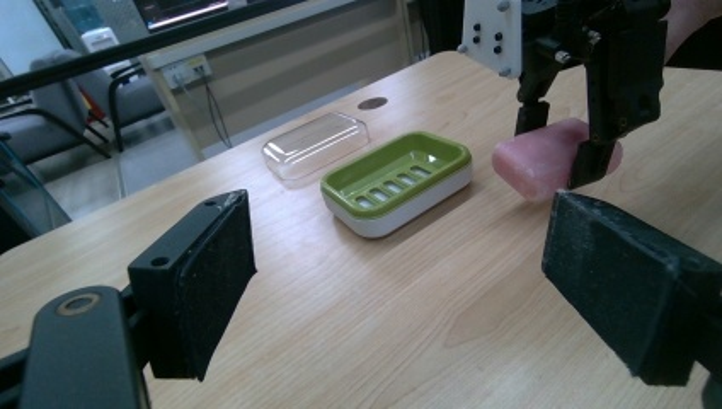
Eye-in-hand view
pixel <273, 218> z distance from camera ... 39.2 centimetres
dist pixel <273, 218> to pixel <428, 213> ... 16.4 centimetres
real distance pixel <583, 159> to pixel <377, 62> ... 139.7 centimetres
depth reading for pixel <583, 159> ... 24.1 centimetres
sensor-to-pixel <460, 82> distance ... 57.2 centimetres
estimated depth of pixel <63, 26> ... 253.3 centimetres
pixel <377, 62> or pixel <532, 174> farther away ... pixel <377, 62>
line length pixel <532, 174> to pixel <460, 82> ... 36.1 centimetres
